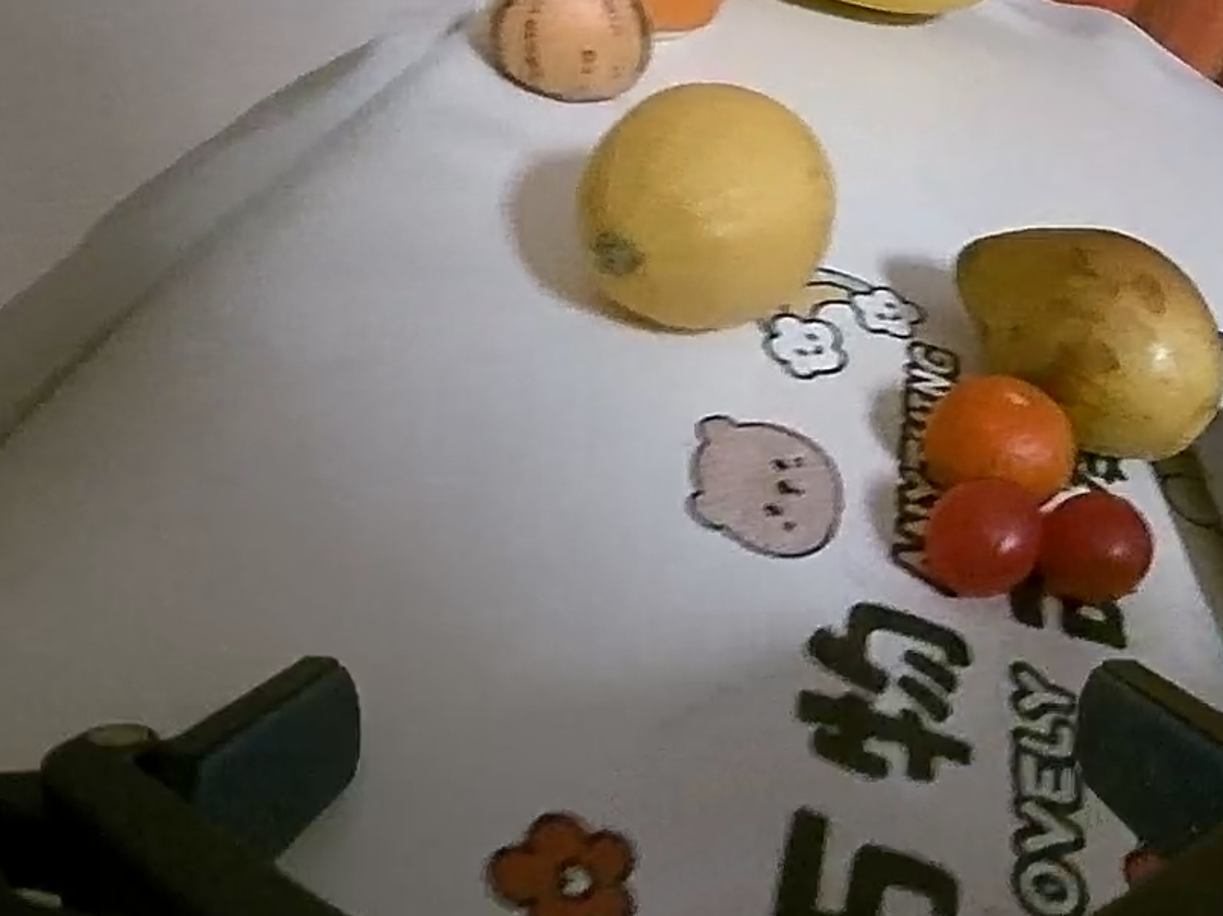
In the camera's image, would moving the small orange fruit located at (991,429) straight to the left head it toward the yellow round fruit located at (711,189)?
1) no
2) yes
2
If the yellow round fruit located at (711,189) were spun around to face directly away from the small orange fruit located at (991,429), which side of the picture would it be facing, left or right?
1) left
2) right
1
